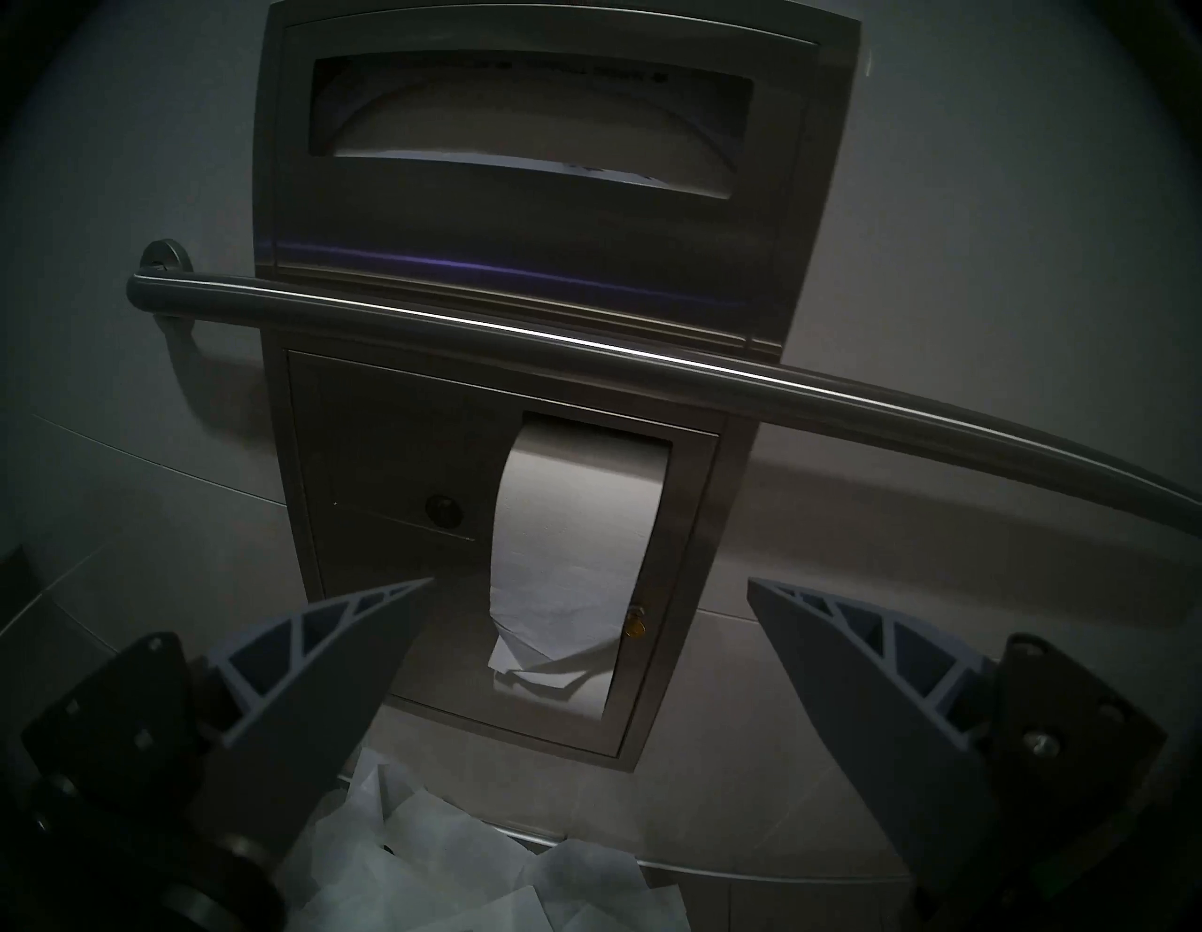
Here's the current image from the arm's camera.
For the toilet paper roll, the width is 4.6 inches.
